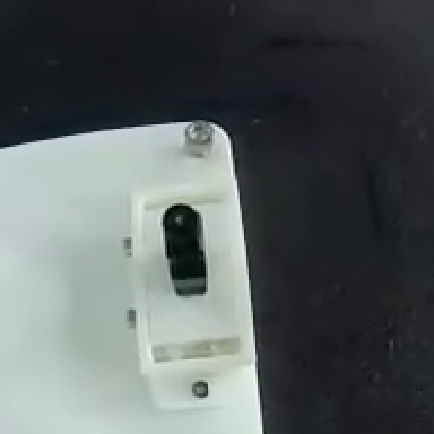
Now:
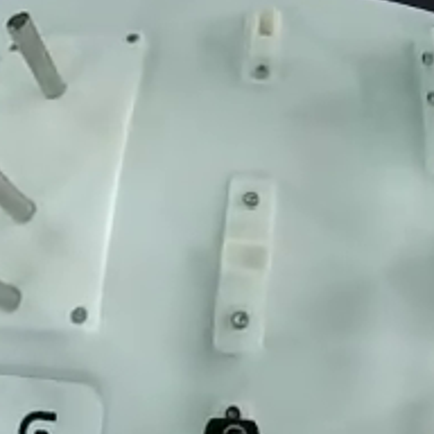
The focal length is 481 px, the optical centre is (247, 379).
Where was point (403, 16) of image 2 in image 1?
[129, 151]
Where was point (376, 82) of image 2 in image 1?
[83, 286]
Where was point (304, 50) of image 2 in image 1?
out of view
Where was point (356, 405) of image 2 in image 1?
out of view
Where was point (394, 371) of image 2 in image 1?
out of view
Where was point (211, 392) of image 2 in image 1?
out of view
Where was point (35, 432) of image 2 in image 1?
out of view
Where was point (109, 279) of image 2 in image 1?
out of view
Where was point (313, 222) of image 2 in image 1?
out of view
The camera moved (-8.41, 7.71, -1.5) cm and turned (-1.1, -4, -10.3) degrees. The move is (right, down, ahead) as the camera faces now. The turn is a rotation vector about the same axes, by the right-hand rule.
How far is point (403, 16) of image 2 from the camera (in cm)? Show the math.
In image 1: (129, 151)
Lens distortion: too large to triangulate
Depth by eye ≈ 15.8 cm
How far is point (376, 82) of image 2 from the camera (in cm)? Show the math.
In image 1: (83, 286)
Lens distortion: too large to triangulate
Depth by eye ≈ 15.5 cm
